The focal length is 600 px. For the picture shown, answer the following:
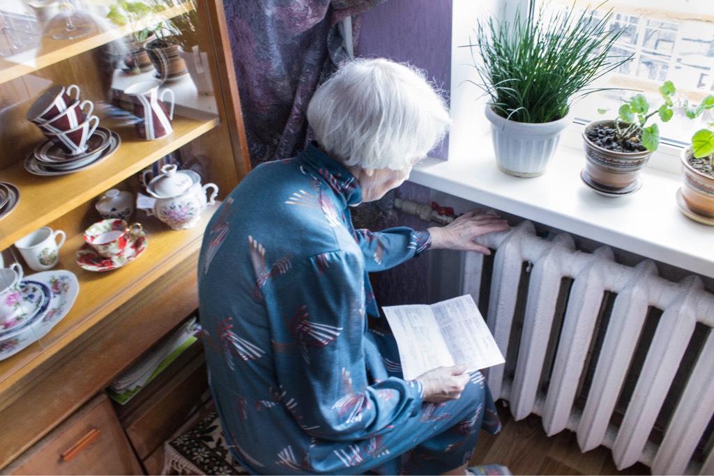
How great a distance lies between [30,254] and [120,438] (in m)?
0.46

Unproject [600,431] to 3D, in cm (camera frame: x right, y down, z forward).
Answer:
(61, 49, 150)

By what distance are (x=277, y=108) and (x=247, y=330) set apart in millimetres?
685

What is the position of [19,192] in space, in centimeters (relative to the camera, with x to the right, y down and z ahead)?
(-68, -9, 121)

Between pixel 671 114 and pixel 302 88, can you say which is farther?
pixel 302 88

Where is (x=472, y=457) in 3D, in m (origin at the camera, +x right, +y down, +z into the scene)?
(0.33, 0.62, 1.69)

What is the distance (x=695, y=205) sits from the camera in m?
1.20

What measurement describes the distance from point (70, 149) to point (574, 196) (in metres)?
1.09

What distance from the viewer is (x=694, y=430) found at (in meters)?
1.31

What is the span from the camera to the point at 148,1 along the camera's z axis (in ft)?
4.08

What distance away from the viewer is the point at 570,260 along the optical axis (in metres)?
1.30

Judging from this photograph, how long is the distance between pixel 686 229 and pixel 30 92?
136cm

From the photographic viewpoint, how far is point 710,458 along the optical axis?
1.36 m

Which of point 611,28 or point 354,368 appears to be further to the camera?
point 611,28

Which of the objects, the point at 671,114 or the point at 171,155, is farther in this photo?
the point at 171,155

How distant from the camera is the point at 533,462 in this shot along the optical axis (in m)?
1.67

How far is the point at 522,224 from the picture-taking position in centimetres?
142

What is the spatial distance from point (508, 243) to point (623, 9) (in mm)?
579

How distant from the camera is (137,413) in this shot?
54.7 inches

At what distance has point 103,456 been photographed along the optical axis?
1337 mm

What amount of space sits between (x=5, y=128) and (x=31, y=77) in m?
0.15
